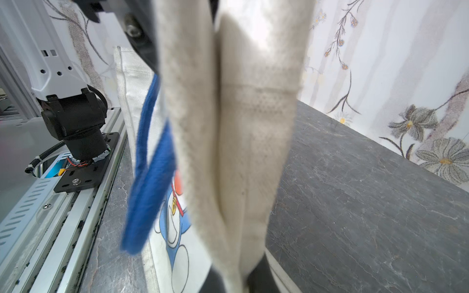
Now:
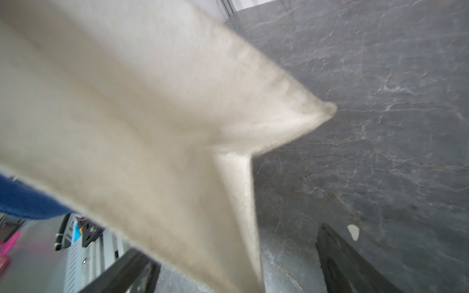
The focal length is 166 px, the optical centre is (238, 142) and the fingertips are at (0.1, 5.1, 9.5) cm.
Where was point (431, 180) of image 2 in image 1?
out of view
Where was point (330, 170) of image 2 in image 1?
out of view
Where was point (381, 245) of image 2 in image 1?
out of view
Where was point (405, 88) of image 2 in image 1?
[406, 280]
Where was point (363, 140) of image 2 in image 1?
out of view
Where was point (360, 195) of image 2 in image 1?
out of view
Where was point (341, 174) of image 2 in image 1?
out of view
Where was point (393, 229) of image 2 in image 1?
out of view
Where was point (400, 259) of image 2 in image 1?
out of view
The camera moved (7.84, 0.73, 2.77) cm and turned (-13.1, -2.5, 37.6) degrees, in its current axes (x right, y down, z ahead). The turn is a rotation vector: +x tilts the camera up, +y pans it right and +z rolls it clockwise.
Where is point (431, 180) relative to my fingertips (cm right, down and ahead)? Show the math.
In image 1: out of view, so can't triangulate
Depth by eye ~ 14.8 cm
Right of the camera ~ 17.4 cm
Down from the camera ~ 3.2 cm
Offset = (right, down, depth) - fingertips = (17.4, 3.2, 14.8) - (0.1, 5.1, 9.5) = (17.3, -1.9, 5.3) cm
Between the fingers? no
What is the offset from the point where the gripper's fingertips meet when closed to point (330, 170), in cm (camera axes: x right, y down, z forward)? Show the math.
In image 1: out of view, so can't triangulate
Depth by eye ~ 19.3 cm
Right of the camera ~ 10.8 cm
Down from the camera ~ 3.0 cm
Offset = (right, down, depth) - fingertips = (10.8, 3.0, 19.3) - (0.1, 5.1, 9.5) = (10.7, -2.1, 9.8) cm
Between the fingers? no
